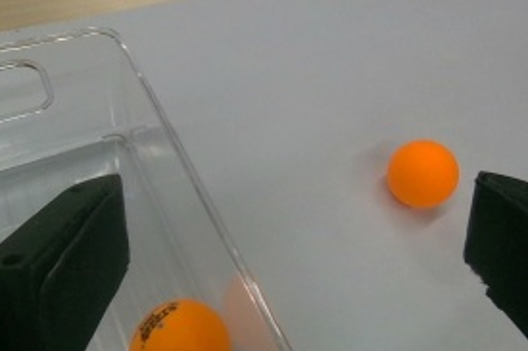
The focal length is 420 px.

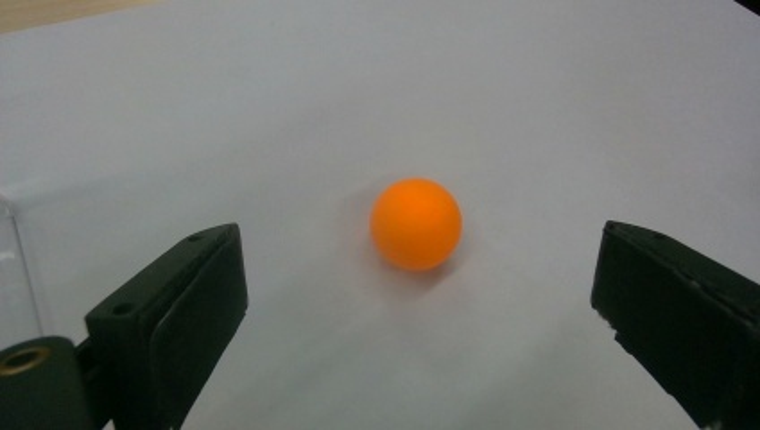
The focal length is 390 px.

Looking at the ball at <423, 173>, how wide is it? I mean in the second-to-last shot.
I'd estimate 3.9 centimeters.
